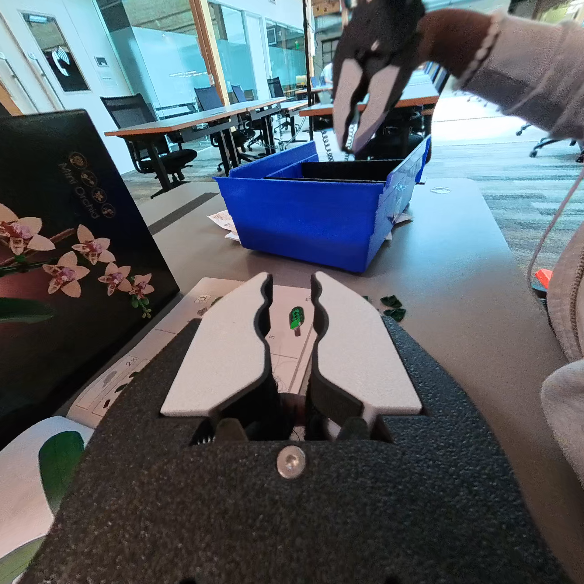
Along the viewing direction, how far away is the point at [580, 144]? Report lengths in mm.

Looks like 2731 mm.

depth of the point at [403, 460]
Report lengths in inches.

Estimated at 1.9 in.

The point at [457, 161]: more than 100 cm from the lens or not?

Yes

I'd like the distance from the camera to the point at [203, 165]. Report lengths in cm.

The point at [203, 165] sits about 398.0 cm away.

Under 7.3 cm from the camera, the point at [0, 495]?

No

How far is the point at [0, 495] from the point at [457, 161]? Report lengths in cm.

Looks like 367.4 cm.

